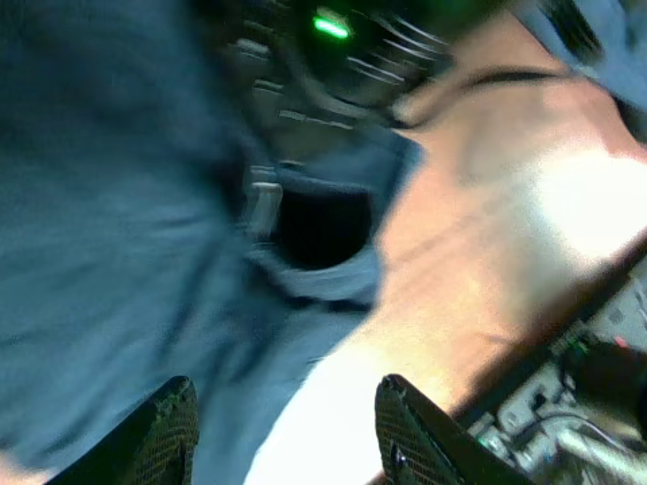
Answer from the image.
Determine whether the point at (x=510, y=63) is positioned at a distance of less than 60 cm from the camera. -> yes
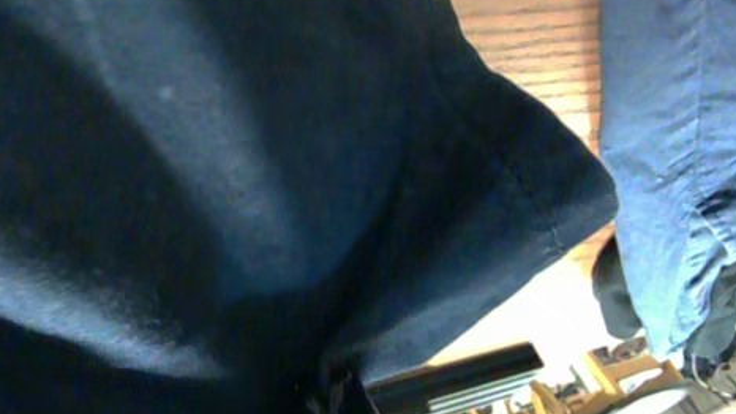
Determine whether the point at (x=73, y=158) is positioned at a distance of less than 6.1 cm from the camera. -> no
